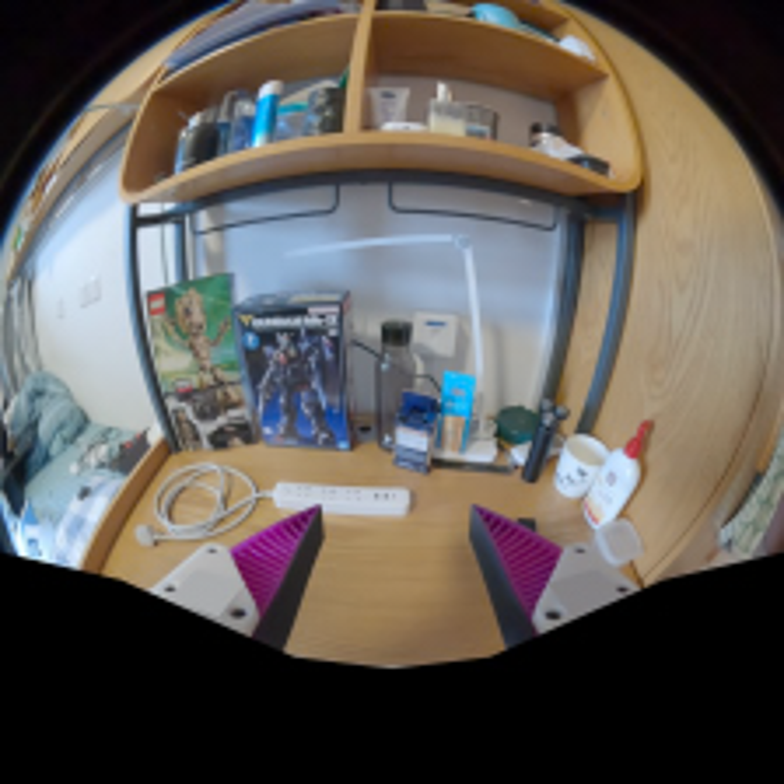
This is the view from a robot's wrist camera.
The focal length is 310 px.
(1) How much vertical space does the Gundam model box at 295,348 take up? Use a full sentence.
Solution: The Gundam model box at 295,348 stands 30.4cm high.
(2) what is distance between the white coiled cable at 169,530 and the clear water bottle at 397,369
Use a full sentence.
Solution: The estimated distance from the clear water bottle at 397,369 to the white coiled cable at 169,530 is 50.8cm.
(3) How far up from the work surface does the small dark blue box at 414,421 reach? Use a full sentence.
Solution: As it sits, the small dark blue box at 414,421 is 13.4cm tall.
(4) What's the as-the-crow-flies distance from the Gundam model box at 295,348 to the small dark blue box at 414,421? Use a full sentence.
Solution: The actual distance between the Gundam model box at 295,348 and the small dark blue box at 414,421 is close to 23.5cm.
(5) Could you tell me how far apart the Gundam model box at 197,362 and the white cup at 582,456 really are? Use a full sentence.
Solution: Going straight from the Gundam model box at 197,362 to the white cup at 582,456 covers 75.6cm.
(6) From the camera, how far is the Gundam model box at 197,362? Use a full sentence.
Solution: From the lens, the Gundam model box at 197,362 is about 50.8cm away.
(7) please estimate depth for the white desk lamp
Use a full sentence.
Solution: The z-distance from the camera to the white desk lamp is 58.8cm.
